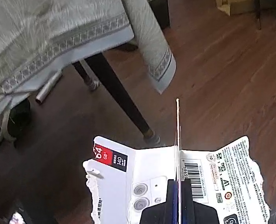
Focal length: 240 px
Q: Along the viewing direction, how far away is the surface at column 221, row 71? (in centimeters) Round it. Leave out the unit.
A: 99
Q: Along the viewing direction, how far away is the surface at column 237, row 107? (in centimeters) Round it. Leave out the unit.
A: 82
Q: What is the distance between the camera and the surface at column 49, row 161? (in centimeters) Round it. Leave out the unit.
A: 92
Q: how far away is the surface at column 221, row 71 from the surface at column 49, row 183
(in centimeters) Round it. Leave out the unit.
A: 84
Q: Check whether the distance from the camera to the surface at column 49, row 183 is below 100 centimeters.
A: yes
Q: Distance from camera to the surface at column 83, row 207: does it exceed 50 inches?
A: no
